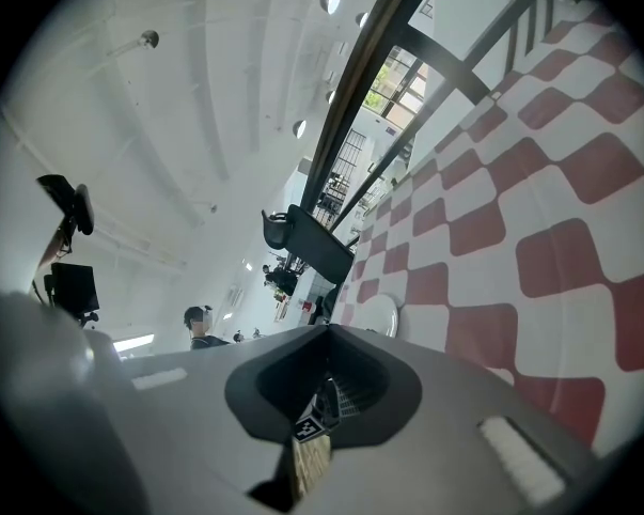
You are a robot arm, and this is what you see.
Input: What's the camera depth reading for the point at 475,227? Report lengths in cm. Number only.
Output: 18.0
Input: What's the camera depth reading for the point at 445,296? Report lengths in cm. Number only.
Output: 20.0
Input: What's the camera depth reading for the point at 478,247? Report lengths in cm. Number only.
Output: 16.8
Input: What's the camera depth reading for the point at 323,238? Report lengths in cm. Number only.
Output: 81.3
Input: What's the camera depth reading for the point at 200,129? Report lengths in cm. Number only.
Output: 225.0
Input: What's the camera depth reading for the point at 327,170? Report lengths in cm. Number only.
Output: 62.6
Input: Work out how far the point at 199,199 is from the camera's viewpoint. Report lengths in cm. Number only.
Output: 308.8
